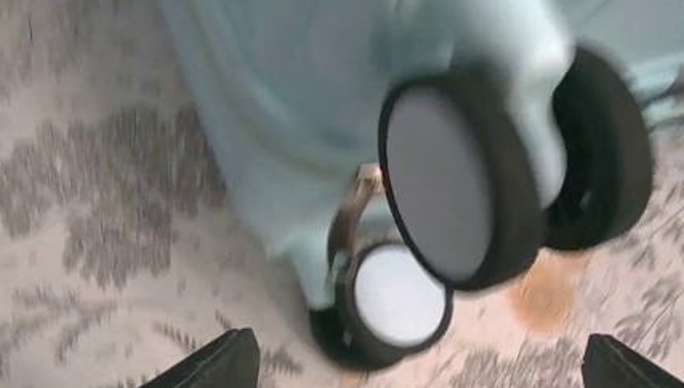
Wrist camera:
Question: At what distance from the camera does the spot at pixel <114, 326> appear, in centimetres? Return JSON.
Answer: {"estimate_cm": 32.2}

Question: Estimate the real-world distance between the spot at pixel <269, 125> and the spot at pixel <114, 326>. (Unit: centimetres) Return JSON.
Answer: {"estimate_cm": 15.0}

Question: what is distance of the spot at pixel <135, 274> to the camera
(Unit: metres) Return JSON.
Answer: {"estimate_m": 0.333}

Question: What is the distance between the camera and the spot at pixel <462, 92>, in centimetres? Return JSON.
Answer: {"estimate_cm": 14.9}

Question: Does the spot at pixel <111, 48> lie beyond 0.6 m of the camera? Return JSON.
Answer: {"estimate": false}

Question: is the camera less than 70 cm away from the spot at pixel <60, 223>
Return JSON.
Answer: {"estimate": true}

